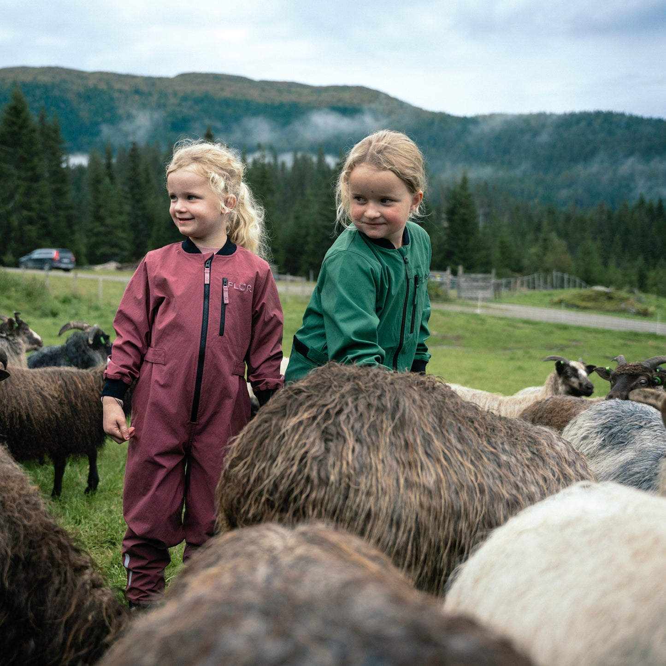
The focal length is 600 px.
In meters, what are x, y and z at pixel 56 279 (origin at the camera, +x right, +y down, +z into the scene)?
(-13.46, -2.62, 29.20)

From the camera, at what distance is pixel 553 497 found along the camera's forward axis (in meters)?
1.70

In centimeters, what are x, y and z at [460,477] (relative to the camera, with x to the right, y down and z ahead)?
(41, 47, 195)

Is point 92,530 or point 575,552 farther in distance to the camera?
point 92,530

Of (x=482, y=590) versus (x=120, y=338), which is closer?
(x=482, y=590)

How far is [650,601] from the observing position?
116cm

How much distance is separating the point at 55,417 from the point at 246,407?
3.70 m

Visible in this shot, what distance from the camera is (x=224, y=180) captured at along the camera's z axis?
336cm

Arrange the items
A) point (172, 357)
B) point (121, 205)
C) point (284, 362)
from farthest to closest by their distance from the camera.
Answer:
point (121, 205)
point (284, 362)
point (172, 357)

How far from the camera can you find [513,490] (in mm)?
2014

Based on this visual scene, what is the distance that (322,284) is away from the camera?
2785mm

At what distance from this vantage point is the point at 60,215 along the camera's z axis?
2288 inches

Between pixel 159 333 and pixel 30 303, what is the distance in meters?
20.3

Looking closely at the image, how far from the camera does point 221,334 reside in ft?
9.97

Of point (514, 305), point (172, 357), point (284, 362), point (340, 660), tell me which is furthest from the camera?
point (514, 305)

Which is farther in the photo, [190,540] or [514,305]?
[514,305]

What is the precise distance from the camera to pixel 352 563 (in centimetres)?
122

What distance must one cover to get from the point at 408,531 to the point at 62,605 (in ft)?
4.17

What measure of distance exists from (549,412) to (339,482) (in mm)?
4549

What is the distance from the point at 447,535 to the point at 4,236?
59.8 metres

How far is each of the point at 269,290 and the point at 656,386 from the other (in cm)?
493

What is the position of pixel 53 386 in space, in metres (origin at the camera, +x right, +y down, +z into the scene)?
(-2.84, 0.54, 6.09)

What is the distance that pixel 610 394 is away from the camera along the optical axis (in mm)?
6266
